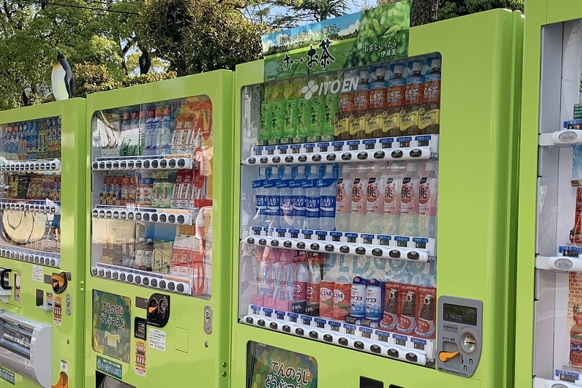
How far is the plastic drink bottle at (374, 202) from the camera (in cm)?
291.2
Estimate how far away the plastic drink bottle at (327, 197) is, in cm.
314.3
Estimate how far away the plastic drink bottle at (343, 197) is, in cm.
307.0
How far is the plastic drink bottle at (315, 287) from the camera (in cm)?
321.7
